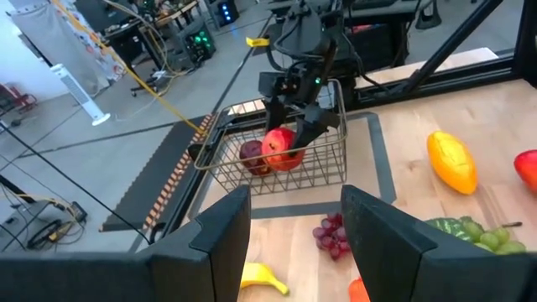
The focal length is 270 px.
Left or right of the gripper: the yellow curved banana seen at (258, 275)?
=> Easy: left.
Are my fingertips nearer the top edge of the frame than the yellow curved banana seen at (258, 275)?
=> Yep.
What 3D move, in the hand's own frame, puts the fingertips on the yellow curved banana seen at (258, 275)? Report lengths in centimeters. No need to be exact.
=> It's 3 cm left, 25 cm down and 22 cm forward.
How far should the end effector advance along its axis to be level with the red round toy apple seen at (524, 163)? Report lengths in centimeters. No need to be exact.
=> Still 25 cm.
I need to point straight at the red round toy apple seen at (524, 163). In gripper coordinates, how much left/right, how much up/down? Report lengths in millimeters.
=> To line the gripper up with the red round toy apple seen at (524, 163) in its own frame, it should move 338 mm right and 83 mm down.
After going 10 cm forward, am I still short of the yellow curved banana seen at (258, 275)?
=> yep
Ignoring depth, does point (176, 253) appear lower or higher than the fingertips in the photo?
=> In the photo, point (176, 253) appears lower than the fingertips.
